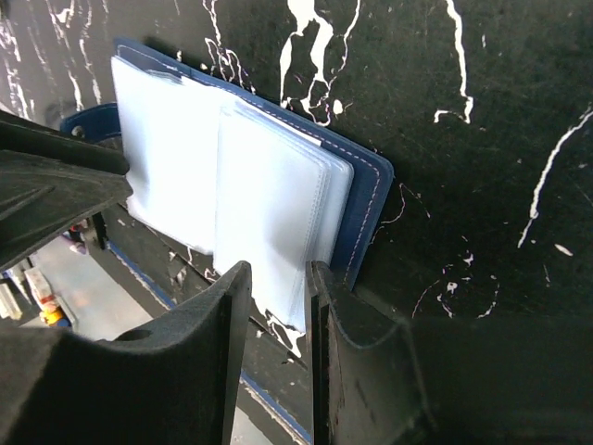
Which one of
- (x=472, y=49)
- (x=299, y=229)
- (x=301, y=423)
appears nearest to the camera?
(x=472, y=49)

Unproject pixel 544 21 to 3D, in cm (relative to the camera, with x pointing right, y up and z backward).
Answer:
(5.5, 4.6, -8.1)

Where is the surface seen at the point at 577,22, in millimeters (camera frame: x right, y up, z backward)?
(60, 43, -77)

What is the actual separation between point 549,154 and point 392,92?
1.79 inches

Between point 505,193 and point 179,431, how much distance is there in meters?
0.098

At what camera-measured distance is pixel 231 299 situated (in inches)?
3.90

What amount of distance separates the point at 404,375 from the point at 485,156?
8.2 centimetres

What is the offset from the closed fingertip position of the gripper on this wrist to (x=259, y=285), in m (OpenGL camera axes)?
(-0.011, -0.013, -0.033)

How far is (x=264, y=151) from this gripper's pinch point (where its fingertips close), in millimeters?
46

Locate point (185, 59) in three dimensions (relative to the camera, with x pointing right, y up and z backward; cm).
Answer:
(-5.1, 7.6, -16.6)

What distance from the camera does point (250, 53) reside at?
0.458 ft

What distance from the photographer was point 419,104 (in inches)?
4.18

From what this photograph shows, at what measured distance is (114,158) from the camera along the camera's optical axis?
197mm

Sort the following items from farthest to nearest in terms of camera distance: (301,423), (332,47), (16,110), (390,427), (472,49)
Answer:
(16,110) > (301,423) > (332,47) > (472,49) > (390,427)

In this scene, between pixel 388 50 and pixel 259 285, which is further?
pixel 259 285

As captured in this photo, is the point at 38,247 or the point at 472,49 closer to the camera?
the point at 472,49

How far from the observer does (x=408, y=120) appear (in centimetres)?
11.0

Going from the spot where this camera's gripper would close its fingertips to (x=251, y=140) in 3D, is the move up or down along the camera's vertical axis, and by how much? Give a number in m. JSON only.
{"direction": "up", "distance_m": 0.050}

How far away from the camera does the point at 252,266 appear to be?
18.0 centimetres

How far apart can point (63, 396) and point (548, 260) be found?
0.114 metres

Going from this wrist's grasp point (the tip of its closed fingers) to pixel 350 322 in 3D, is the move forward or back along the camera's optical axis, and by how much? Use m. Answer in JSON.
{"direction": "back", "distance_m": 0.067}

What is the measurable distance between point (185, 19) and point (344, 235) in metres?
0.114

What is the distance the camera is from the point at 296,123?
13.5 centimetres

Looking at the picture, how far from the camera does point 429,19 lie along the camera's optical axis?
0.312ft

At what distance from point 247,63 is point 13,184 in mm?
120

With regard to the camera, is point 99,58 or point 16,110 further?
point 16,110

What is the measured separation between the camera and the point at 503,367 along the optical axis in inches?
1.26
